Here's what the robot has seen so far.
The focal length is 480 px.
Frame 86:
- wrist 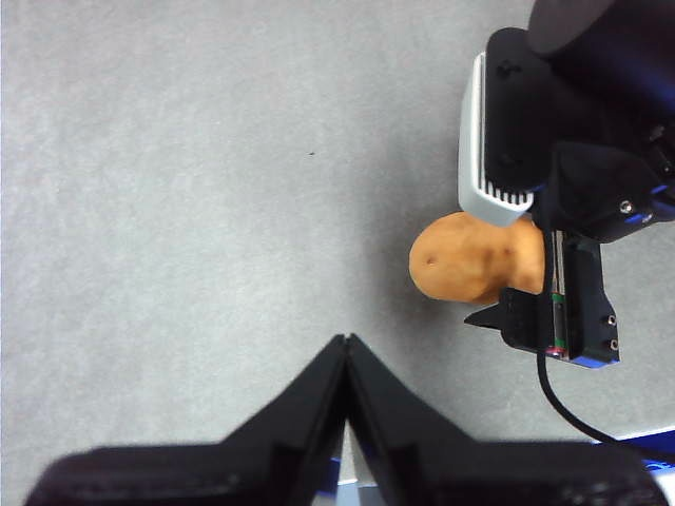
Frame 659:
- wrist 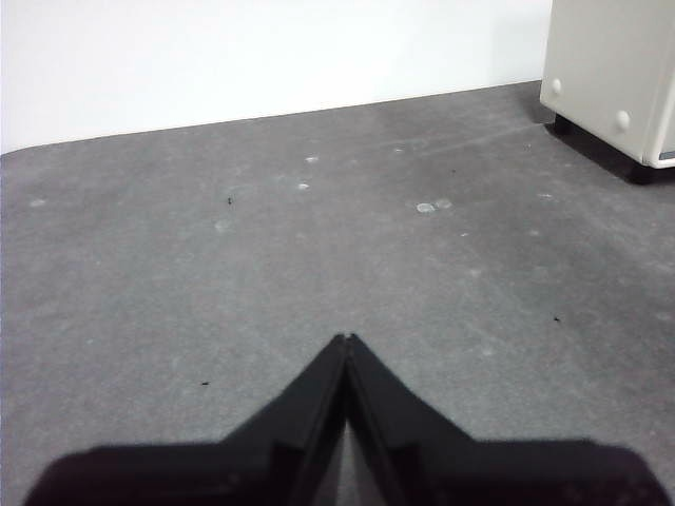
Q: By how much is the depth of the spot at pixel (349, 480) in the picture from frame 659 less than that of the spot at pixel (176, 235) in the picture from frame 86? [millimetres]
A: 188
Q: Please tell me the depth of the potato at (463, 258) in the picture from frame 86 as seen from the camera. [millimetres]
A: 287
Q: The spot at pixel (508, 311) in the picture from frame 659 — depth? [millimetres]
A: 311
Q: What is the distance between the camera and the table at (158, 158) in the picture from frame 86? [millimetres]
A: 439
